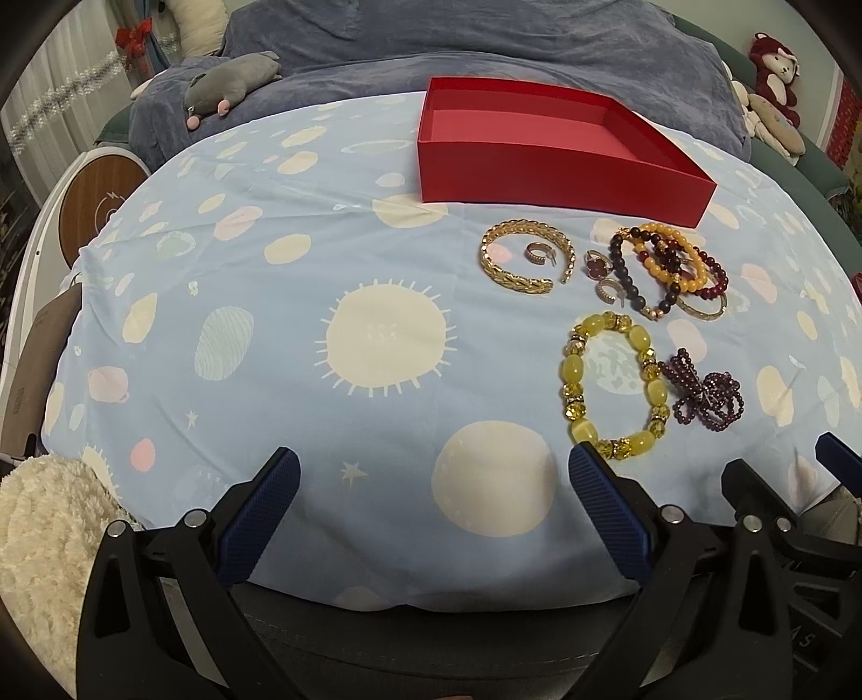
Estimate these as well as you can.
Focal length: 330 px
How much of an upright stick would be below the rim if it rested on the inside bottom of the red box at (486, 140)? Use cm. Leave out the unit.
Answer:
4.8
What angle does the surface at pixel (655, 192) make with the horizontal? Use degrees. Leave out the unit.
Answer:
89
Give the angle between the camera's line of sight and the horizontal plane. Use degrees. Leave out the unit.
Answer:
58
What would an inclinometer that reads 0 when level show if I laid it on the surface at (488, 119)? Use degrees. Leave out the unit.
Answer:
2
